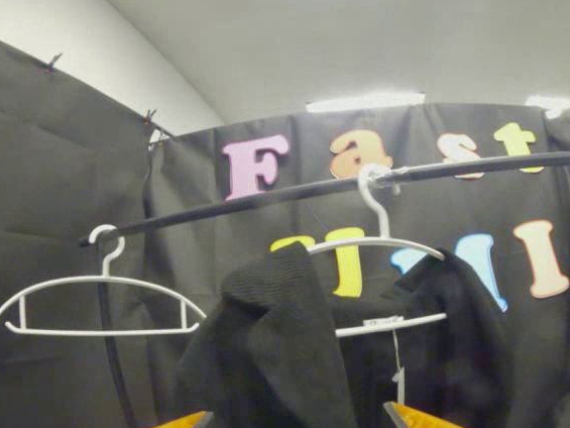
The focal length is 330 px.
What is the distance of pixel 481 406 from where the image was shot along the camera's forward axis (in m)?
0.242

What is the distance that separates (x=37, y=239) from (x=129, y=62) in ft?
5.534

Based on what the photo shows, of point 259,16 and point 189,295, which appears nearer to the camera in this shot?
point 189,295

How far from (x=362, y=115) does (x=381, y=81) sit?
168.5 centimetres

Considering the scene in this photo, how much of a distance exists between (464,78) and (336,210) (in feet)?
7.321

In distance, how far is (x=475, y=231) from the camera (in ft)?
3.142

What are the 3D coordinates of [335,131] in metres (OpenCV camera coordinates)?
(0.212, -0.405, 1.332)

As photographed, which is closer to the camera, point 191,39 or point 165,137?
point 165,137

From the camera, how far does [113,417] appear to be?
73.7 centimetres

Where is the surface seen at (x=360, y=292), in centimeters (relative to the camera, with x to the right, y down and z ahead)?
(24.5, 28.3, 98.5)

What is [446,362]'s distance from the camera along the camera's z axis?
1.019ft

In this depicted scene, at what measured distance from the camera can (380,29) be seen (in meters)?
2.043

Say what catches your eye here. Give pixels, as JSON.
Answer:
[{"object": "thin hanger", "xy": [372, 246]}]

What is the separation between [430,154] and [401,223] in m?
0.357

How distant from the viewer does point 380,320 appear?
331 millimetres

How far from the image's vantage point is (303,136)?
1371mm

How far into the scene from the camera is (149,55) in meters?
2.082

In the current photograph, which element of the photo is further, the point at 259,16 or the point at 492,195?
the point at 259,16
